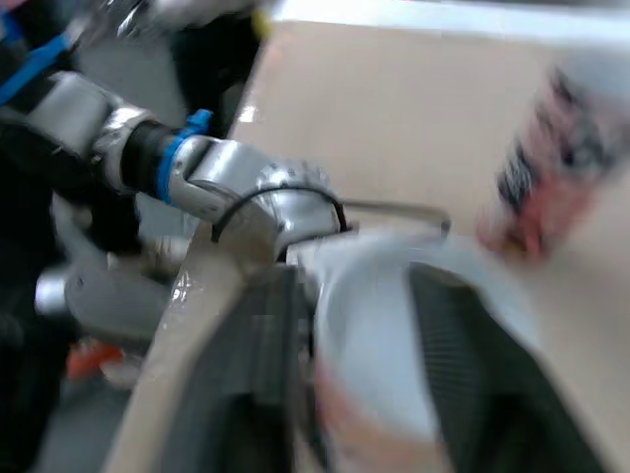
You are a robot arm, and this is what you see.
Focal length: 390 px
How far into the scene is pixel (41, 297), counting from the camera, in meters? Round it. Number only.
0.36
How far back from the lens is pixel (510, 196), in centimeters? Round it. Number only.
28
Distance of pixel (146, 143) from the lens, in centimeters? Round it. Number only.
29
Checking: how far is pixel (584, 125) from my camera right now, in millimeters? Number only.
215
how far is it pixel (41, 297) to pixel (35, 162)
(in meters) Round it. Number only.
0.14
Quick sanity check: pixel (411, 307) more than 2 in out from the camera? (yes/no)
yes
